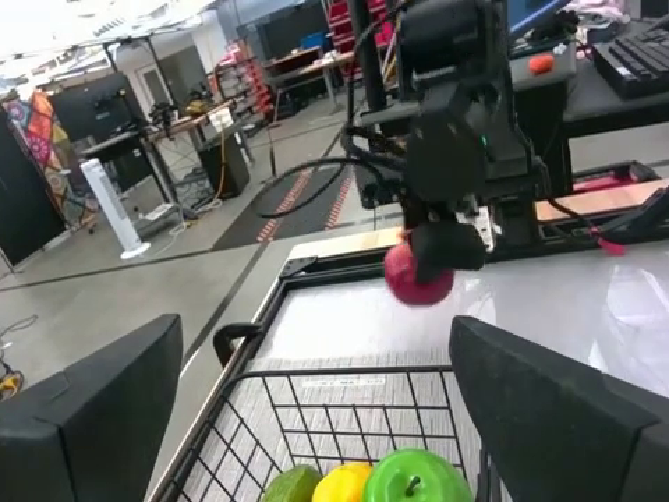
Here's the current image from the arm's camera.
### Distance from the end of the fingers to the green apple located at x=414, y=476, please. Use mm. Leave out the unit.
260

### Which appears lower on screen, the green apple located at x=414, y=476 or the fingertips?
the green apple located at x=414, y=476

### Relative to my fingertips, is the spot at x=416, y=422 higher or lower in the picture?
lower

